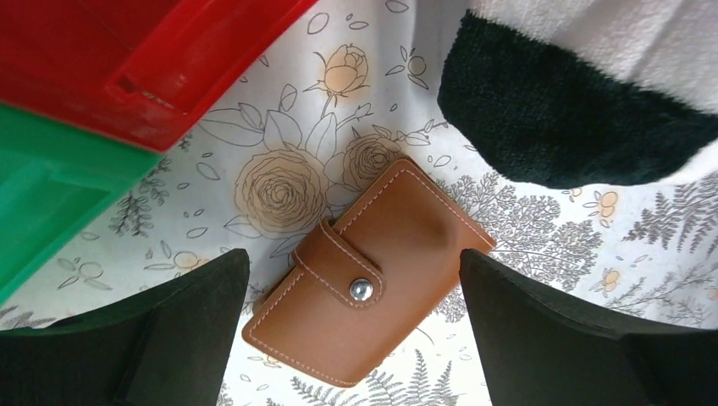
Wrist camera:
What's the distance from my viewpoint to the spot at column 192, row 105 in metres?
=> around 0.101 metres
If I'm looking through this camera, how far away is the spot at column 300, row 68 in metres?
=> around 0.137 metres
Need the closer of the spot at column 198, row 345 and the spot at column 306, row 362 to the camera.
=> the spot at column 198, row 345
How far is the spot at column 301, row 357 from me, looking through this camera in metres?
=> around 0.164 metres
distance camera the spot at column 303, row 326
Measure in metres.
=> around 0.158 metres
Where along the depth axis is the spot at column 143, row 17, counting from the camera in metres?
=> around 0.113 metres
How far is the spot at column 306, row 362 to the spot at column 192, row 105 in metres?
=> around 0.121 metres
